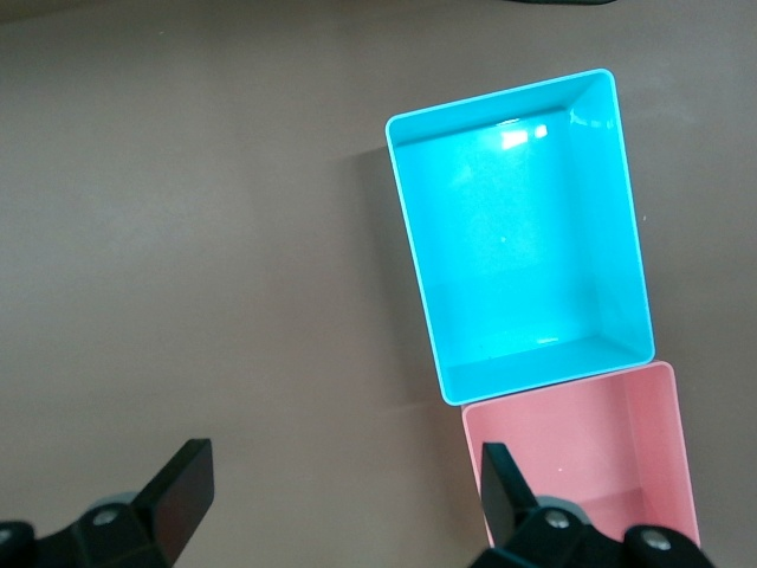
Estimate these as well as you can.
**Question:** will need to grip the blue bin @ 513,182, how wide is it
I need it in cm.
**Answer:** Looks like 25.4 cm.

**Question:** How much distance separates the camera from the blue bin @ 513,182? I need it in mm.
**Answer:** Approximately 579 mm.

